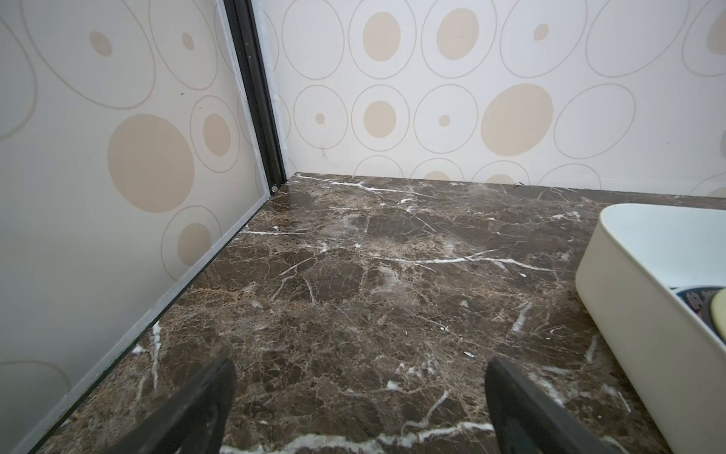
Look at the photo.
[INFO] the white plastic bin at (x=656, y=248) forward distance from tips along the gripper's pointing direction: 0.15 m
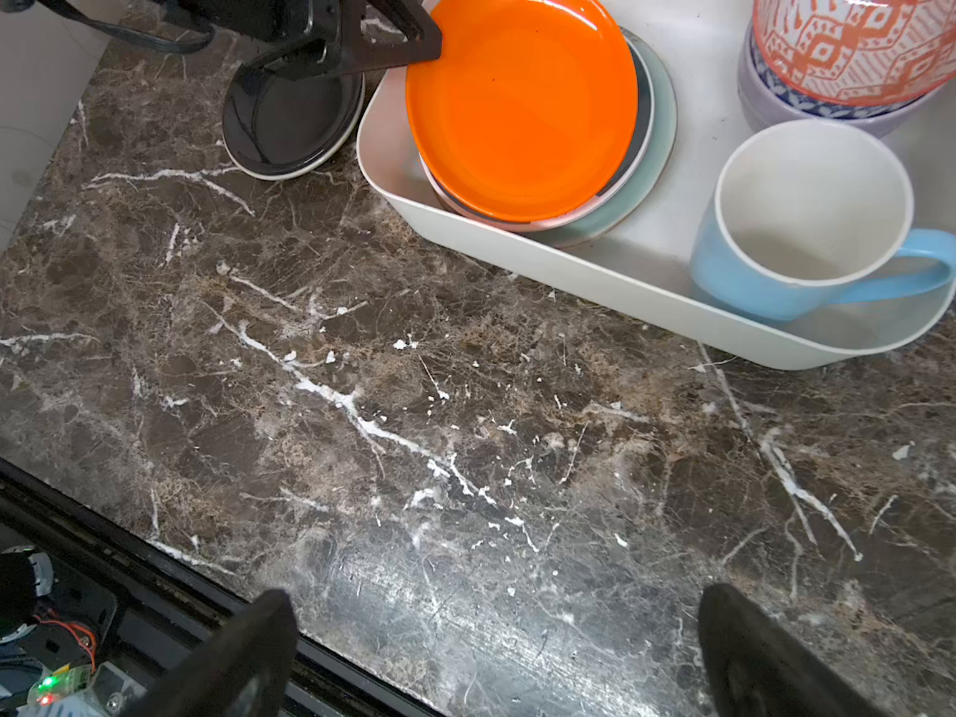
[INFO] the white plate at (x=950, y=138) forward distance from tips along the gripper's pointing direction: 0.22 m
